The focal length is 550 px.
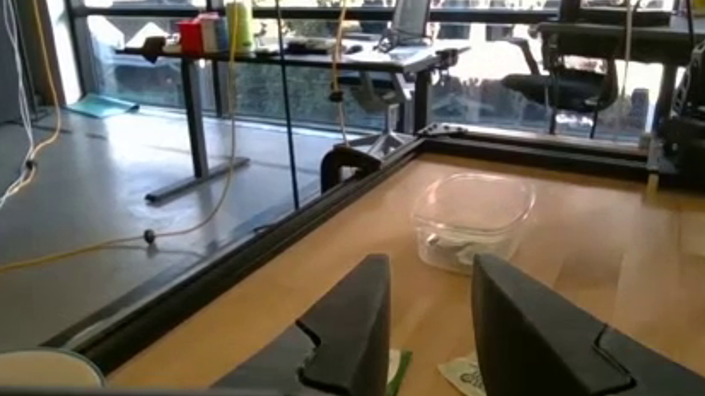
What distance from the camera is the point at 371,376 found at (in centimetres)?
7.4

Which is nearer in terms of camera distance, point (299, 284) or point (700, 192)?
point (299, 284)

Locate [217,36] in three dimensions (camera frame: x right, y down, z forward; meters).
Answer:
(-0.547, -0.655, 2.235)

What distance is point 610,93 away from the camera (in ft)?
7.416

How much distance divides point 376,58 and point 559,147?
1347 millimetres

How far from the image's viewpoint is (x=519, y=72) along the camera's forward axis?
279.0 centimetres

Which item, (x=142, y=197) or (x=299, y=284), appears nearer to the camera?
(x=299, y=284)

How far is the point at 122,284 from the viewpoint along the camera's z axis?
1.953m

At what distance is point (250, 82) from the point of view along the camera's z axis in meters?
3.567

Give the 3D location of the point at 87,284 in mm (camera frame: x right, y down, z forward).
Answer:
(-927, 302, 1957)

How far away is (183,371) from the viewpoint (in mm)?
364

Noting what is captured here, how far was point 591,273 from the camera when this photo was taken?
1.588 feet

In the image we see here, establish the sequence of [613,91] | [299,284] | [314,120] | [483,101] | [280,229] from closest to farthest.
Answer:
[299,284] → [280,229] → [613,91] → [483,101] → [314,120]

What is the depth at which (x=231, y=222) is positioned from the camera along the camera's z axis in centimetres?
245.0

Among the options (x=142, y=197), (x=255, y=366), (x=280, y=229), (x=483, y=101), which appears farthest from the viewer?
(x=483, y=101)

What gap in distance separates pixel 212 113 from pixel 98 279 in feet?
6.326

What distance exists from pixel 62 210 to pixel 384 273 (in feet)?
9.254

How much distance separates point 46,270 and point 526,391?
2.301 m

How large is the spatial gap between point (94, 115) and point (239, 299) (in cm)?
425.9

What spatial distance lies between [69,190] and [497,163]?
2.640 meters

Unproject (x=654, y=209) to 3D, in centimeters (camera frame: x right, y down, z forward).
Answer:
(33.8, 1.2, 60.8)

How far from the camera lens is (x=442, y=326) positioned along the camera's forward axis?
0.412 m
